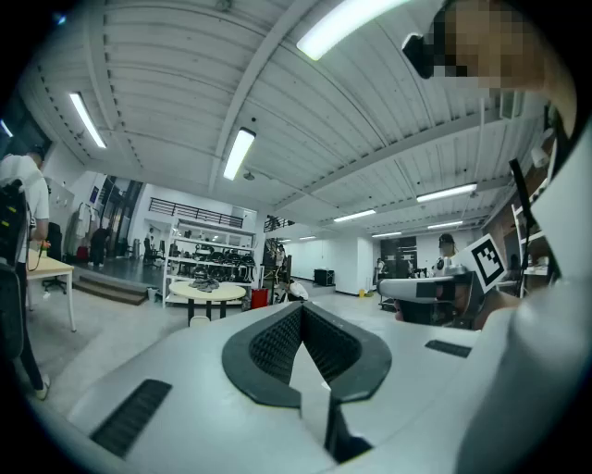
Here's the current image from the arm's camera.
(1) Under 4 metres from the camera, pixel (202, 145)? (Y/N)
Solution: Y.
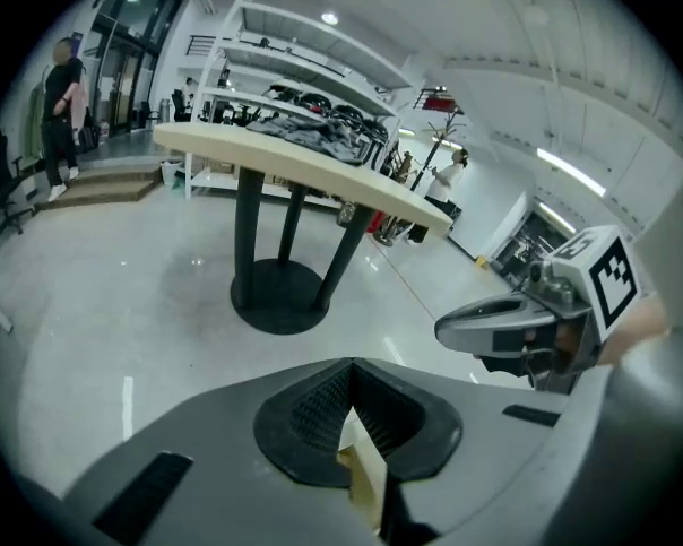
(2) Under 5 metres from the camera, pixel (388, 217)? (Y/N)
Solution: Y.
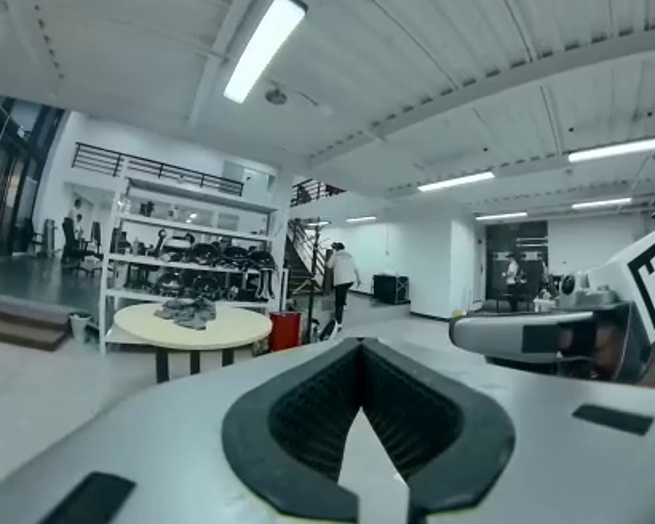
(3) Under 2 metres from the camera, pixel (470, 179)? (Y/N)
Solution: N.
